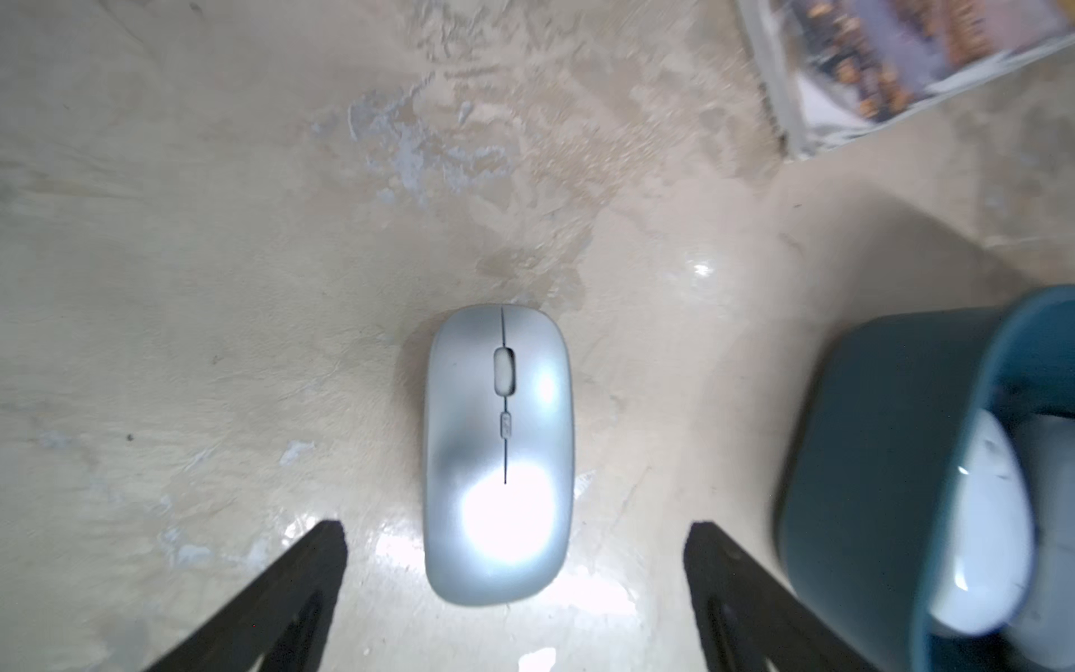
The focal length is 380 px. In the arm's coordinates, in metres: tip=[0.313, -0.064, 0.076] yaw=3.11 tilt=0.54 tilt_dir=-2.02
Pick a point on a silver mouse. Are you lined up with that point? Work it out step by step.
Silver mouse: at (499, 454)
Going straight down, the gripper lands at: (496, 484)
Gap right in the picture ≈ 0.001 m
Gap up in the picture ≈ 0.010 m
Picture right, in the arm's axes = (cos(yaw), sin(yaw)) = (cos(3.11), sin(3.11)) = (-1.000, 0.032)
Picture up, in the arm's axes = (-sin(yaw), cos(yaw)) = (-0.032, -1.000)
Move = gap right × picture right + gap up × picture up = 0.001 × (-1.000, 0.032) + 0.010 × (-0.032, -1.000) = (-0.001, -0.010) m
Goal = tip + move = (0.313, -0.064) + (-0.001, -0.010) = (0.312, -0.074) m
Length of the move = √((-0.001)² + (-0.010)²) = 0.010 m
Lined up (within 0.02 m)? 0.010 < 0.02, so yes
